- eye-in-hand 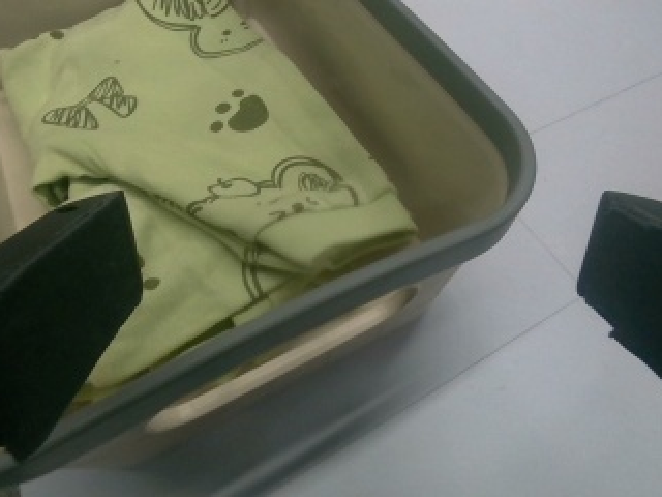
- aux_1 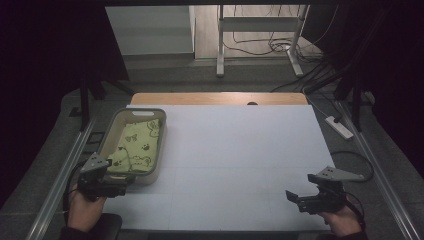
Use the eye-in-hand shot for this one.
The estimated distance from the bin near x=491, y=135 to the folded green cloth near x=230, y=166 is 4.4 in.
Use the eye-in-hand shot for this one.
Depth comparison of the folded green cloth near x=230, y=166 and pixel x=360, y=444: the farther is the folded green cloth near x=230, y=166.
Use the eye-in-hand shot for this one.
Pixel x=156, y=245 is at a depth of 6.7 in.
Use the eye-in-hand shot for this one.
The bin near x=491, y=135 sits 6.0 in from the camera.
